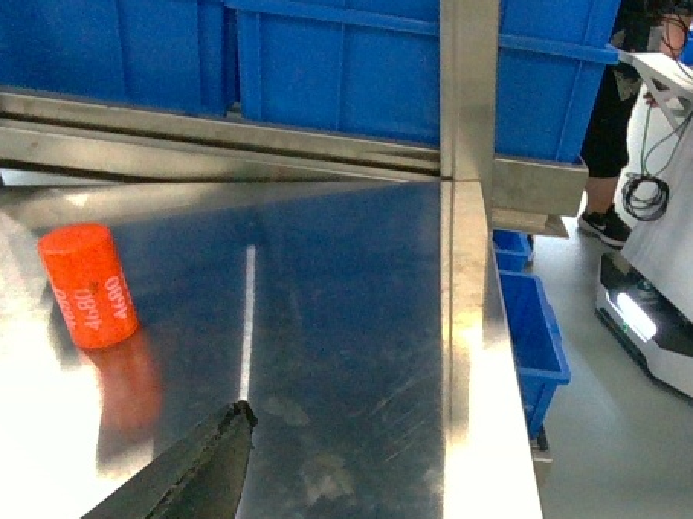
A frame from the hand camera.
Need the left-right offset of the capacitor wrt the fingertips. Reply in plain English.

Maybe 26.3 centimetres left.

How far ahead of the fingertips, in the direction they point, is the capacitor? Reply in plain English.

Roughly 29.4 centimetres.

